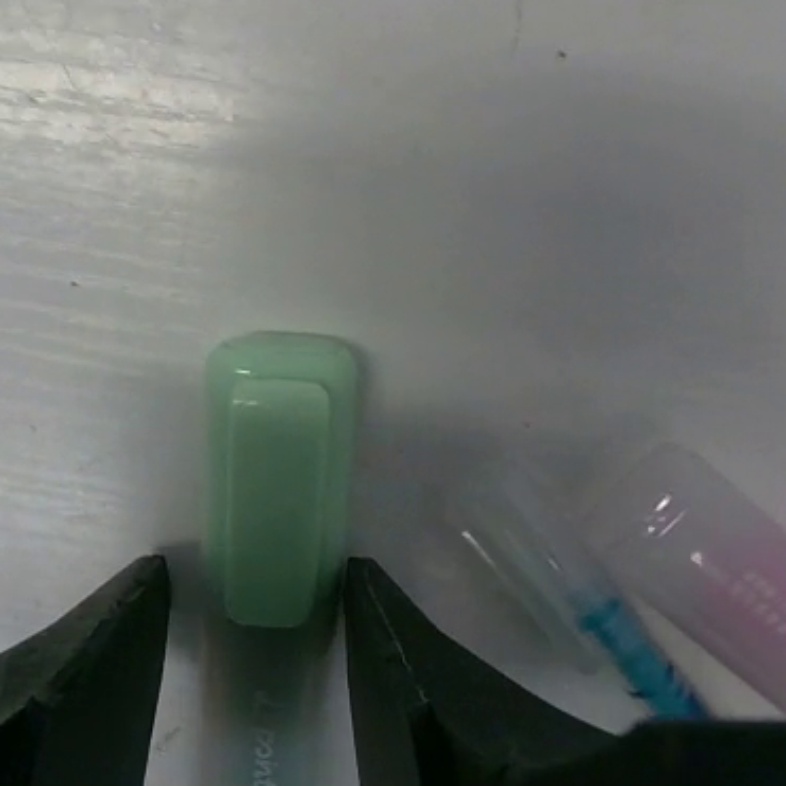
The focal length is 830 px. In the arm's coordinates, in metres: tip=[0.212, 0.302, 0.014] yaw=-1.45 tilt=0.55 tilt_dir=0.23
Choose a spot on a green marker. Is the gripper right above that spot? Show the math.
Green marker: at (278, 479)
Going straight down, the gripper lands at: (253, 579)
Error right in the image: about 0.006 m
Error up in the image: about 0.023 m
Image right, in the arm's axes = (cos(yaw), sin(yaw)) = (cos(-1.45), sin(-1.45)) = (0.121, -0.993)
Image up, in the arm's axes = (-sin(yaw), cos(yaw)) = (0.993, 0.121)
Move = error right * image right + error up * image up = 0.006 * (0.121, -0.993) + 0.023 * (0.993, 0.121) = (0.024, -0.003) m
New position = tip + move = (0.212, 0.302) + (0.024, -0.003) = (0.236, 0.299) m
Distance to move = sqrt(0.024^2 + (-0.003)^2) = 0.024 m
Lined up (within 0.02 m)? 0.024 >= 0.02, so no
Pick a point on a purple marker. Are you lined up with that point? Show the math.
Purple marker: at (778, 609)
Going straight down, the gripper lands at: (253, 579)
Error right in the image: about 0.094 m
Error up in the image: about -0.004 m
Image right, in the arm's axes = (cos(yaw), sin(yaw)) = (cos(-1.45), sin(-1.45)) = (0.121, -0.993)
Image up, in the arm's axes = (-sin(yaw), cos(yaw)) = (0.993, 0.121)
Move = error right * image right + error up * image up = 0.094 * (0.121, -0.993) + (-0.004) * (0.993, 0.121) = (0.007, -0.094) m
New position = tip + move = (0.212, 0.302) + (0.007, -0.094) = (0.219, 0.208) m
Distance to move = sqrt(0.007^2 + (-0.094)^2) = 0.094 m
Lined up (within 0.02 m)? 0.094 >= 0.02, so no
